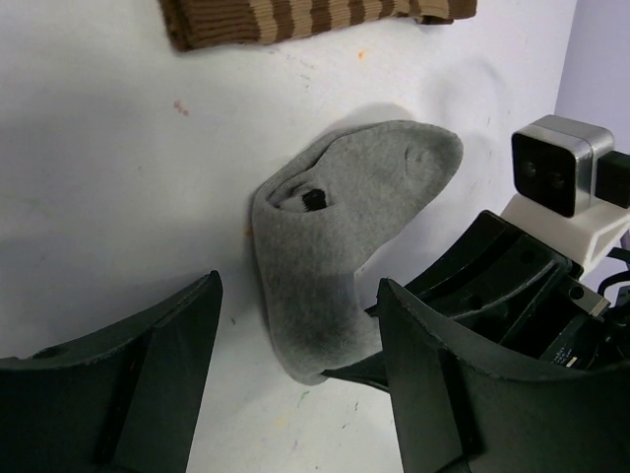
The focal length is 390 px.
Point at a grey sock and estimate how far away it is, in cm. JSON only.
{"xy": [379, 172], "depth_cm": 20.9}
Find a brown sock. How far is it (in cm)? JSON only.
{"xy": [198, 24], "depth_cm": 11.2}
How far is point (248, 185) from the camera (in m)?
0.16
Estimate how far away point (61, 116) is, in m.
0.10
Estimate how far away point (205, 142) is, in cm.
13.8
